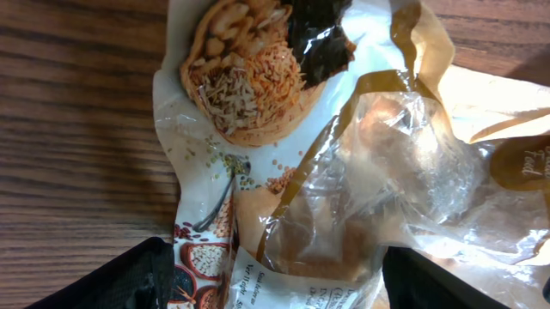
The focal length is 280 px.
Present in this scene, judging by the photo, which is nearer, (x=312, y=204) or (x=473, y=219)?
(x=312, y=204)

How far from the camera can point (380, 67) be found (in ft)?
0.291

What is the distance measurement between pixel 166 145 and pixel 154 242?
32 millimetres

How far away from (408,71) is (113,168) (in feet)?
0.336

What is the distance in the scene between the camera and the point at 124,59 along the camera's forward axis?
79 mm

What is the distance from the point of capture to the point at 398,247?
89 millimetres

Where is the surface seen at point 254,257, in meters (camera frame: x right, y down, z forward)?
(-0.007, 0.032, 0.087)

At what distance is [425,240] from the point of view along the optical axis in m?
0.114

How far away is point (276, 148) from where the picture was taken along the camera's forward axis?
0.084m

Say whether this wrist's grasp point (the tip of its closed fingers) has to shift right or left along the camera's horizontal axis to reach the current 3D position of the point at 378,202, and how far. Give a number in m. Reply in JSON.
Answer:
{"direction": "right", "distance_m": 0.037}

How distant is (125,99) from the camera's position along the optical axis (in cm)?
8.3

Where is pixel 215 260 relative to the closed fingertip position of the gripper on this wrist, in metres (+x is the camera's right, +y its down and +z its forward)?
(-0.020, 0.003, 0.000)

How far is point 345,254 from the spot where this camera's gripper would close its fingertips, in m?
0.024

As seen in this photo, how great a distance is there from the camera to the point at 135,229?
10.1 cm

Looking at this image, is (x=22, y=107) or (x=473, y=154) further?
(x=473, y=154)

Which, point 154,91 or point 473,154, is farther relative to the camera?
point 473,154

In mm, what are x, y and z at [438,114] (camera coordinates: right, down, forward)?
(59, -15, 100)

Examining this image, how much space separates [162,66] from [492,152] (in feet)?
0.419

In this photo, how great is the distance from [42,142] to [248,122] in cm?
6.3

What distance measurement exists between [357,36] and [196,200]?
2.78 inches

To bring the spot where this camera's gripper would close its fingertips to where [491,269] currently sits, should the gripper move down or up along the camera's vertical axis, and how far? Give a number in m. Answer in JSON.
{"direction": "down", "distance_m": 0.021}

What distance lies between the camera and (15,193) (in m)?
0.088

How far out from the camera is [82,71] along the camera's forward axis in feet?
0.256

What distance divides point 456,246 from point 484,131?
0.051 metres

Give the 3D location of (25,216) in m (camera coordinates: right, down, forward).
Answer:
(-0.083, 0.020, 0.092)
